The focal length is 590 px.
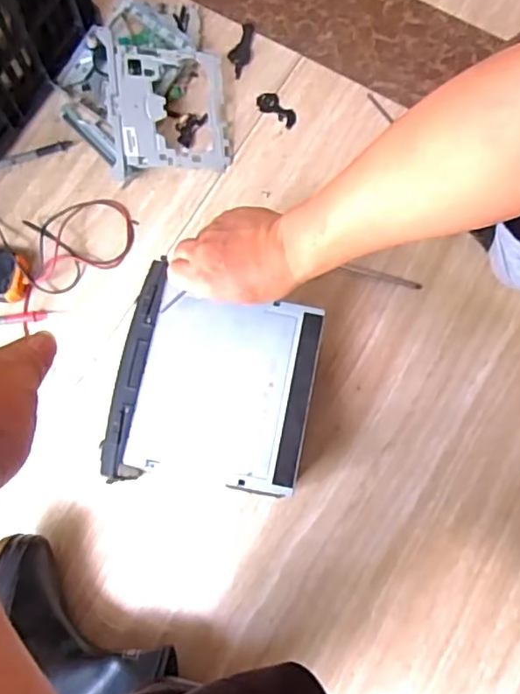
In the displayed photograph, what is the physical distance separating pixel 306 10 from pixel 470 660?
809mm

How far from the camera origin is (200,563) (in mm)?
611

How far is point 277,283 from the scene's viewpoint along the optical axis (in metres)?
0.49

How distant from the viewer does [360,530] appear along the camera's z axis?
2.023 ft

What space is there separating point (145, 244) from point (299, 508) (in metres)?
0.35

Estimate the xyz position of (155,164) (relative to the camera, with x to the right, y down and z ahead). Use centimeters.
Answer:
(-12.5, -21.7, 71.2)

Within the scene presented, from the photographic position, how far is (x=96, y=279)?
697 millimetres

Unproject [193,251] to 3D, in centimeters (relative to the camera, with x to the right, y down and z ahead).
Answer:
(-5.8, -8.1, 50.9)

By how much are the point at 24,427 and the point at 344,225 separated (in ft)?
0.95

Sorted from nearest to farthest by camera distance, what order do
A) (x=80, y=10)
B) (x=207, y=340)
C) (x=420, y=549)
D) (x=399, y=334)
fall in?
(x=207, y=340) → (x=420, y=549) → (x=399, y=334) → (x=80, y=10)

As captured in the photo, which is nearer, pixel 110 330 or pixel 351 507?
pixel 351 507

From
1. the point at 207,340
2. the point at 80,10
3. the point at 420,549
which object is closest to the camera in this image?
the point at 207,340

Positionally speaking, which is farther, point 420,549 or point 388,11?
point 388,11

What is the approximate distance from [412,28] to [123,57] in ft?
1.24

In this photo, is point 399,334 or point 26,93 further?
point 26,93

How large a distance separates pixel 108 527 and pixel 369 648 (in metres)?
0.30

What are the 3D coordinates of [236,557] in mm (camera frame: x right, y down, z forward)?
(-25, 226, 614)

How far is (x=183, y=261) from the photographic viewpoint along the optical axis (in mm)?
517

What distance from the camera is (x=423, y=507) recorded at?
0.62 metres

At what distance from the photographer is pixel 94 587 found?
24.23 inches

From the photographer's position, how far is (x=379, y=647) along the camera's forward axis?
22.97 inches

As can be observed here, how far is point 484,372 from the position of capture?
0.66 meters

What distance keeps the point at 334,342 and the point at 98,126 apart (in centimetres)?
40.4
